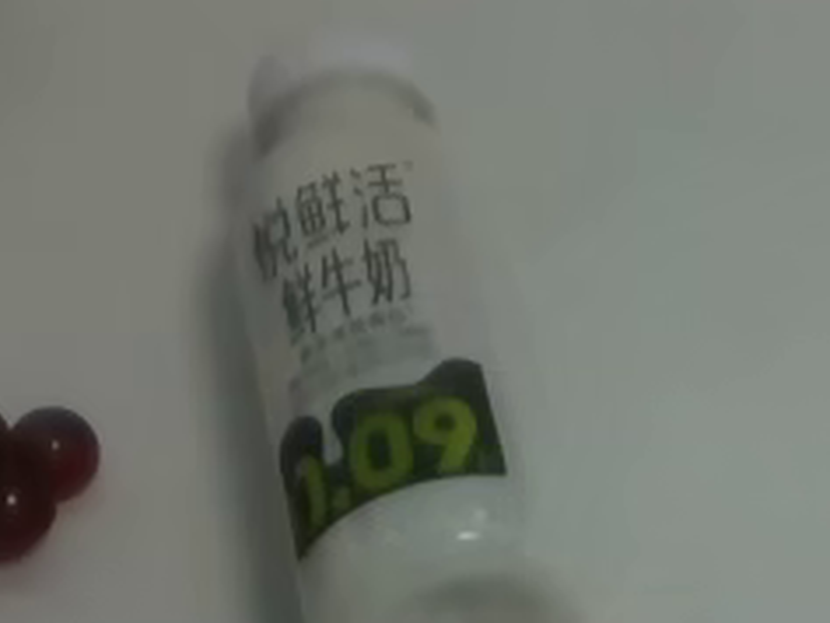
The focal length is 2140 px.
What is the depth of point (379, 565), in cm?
37.7
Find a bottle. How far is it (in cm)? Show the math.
Location: (432, 603)
Opposite edges: (264, 405), (483, 344)
Apparent span = √((483 - 264)² + (405 - 344)²) = 227 px
Physical span ≈ 4.4 cm
Distance from the camera = focal length · physical span / apparent span = 2140 · 4.4 / 227 = 41.5 cm
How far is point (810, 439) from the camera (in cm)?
44.8
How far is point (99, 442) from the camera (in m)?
0.446
